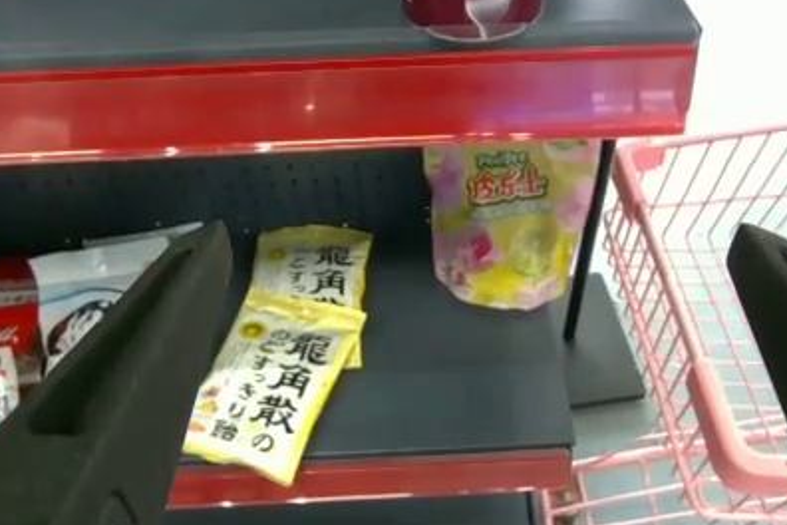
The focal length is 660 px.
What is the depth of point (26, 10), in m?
0.312
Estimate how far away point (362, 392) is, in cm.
64.4
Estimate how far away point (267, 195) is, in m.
0.744
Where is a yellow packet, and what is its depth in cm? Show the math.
Position in the image: (267, 384)
Edge pixels: (233, 463), (307, 300)
Size in the image = √((307 - 233)² + (463 - 300)²) = 179 px
Real size ≈ 17.9 cm
Depth = focal length × real size / size in the image = 660 × 17.9 / 179 = 66.0 cm
